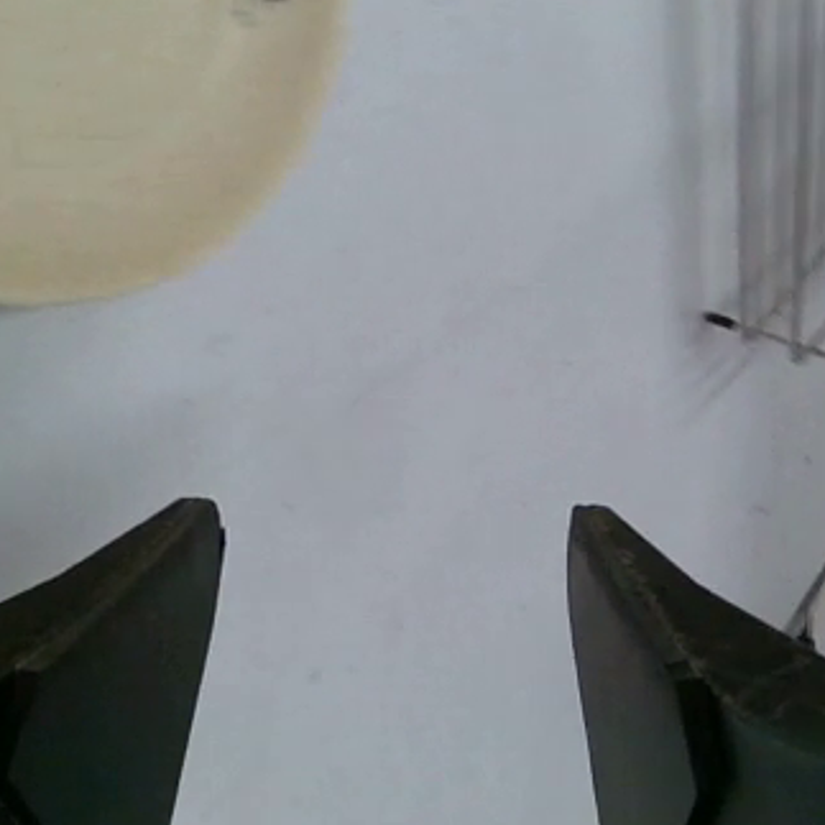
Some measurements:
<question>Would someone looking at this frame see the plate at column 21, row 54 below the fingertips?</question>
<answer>no</answer>
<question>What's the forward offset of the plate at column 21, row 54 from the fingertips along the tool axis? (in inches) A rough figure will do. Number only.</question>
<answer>4</answer>
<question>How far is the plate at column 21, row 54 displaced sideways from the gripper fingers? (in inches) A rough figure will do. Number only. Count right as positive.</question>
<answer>-3</answer>
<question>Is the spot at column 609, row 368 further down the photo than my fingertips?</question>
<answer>no</answer>
